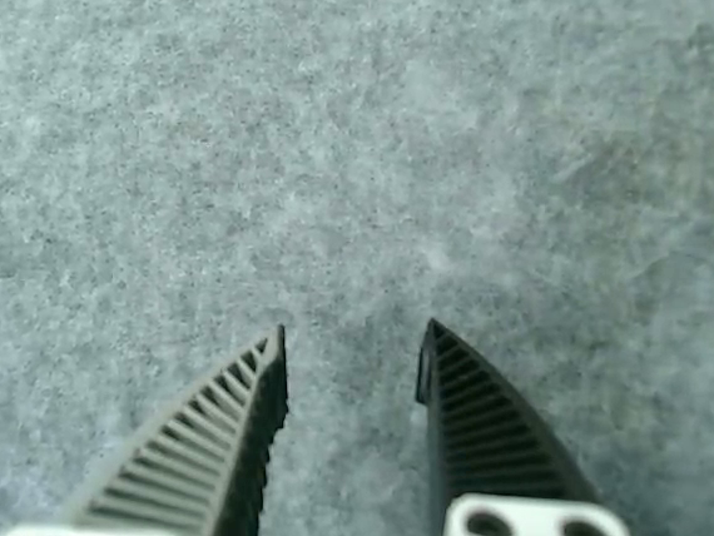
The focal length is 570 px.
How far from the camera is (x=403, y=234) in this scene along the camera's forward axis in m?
0.14

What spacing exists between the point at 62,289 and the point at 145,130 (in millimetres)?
48

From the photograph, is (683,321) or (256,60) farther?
(256,60)

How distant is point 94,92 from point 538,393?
14.1 cm

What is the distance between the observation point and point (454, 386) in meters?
0.10

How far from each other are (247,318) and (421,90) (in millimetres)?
71

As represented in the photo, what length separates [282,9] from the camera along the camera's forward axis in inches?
6.09

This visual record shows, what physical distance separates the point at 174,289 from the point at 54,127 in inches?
2.49

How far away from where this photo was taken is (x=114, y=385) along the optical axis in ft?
0.45

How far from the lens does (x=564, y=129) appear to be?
137 millimetres

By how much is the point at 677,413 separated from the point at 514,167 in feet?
0.21

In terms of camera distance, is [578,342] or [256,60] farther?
[256,60]

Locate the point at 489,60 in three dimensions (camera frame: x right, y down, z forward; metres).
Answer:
(0.032, -0.051, 0.143)

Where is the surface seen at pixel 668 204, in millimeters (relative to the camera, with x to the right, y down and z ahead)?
(70, -14, 132)

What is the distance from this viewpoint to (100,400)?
137mm

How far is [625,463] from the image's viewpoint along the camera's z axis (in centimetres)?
12.2

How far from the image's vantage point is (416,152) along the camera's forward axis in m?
0.14

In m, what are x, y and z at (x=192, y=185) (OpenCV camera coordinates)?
(-0.042, -0.021, 0.146)

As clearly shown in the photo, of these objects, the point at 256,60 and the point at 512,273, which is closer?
the point at 512,273

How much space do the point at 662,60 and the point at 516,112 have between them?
0.116 feet

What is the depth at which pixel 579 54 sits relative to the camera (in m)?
0.14
